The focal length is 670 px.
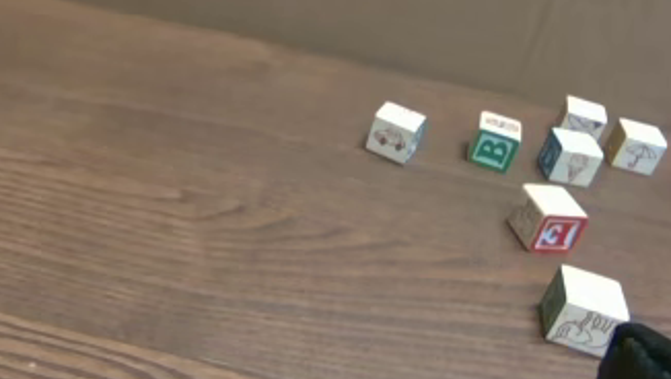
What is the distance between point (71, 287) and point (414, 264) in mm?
189

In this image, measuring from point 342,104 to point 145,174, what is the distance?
0.635 feet

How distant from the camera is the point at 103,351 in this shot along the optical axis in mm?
293

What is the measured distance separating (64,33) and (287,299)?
1.107 feet

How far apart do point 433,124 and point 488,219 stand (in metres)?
0.121

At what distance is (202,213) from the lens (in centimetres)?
38.7

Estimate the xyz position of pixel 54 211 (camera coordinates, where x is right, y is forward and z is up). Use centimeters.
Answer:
(-15.6, 35.8, -1.3)

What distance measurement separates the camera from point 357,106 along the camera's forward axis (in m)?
0.547

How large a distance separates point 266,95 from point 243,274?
209 millimetres

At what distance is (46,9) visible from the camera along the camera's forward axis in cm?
57.0

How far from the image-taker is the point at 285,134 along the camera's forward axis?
1.586 ft

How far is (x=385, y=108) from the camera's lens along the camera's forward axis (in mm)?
487

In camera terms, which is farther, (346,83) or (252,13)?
(252,13)

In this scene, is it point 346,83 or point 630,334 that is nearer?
point 630,334

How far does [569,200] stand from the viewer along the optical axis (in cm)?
43.2

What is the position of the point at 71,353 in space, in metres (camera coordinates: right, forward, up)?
(-0.116, 0.287, -0.072)

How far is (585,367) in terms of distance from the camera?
1.185 feet

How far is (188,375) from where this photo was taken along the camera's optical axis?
29.4 cm

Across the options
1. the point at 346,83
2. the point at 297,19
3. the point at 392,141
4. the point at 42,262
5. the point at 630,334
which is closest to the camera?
the point at 630,334

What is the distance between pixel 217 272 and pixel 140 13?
0.372m

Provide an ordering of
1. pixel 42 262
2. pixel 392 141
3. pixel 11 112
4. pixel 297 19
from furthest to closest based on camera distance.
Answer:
pixel 297 19 > pixel 392 141 > pixel 11 112 > pixel 42 262

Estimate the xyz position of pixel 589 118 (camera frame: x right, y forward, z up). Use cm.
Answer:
(19.6, 55.1, 5.7)

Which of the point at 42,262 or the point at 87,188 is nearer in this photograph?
the point at 42,262
